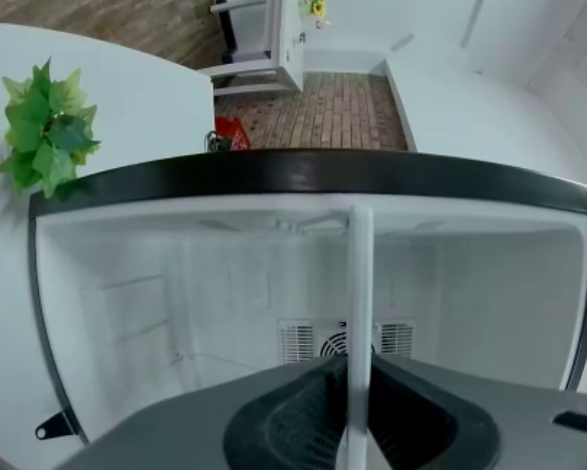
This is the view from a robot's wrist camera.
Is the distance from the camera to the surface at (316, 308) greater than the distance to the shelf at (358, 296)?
Yes.
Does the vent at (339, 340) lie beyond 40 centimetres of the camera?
No.
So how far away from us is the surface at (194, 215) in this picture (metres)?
Roughly 0.126 metres.
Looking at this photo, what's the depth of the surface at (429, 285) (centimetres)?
Roughly 26.1 centimetres.
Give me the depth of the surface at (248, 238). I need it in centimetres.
Roughly 30.1 centimetres.
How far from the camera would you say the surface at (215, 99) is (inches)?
Roughly 66.9 inches.
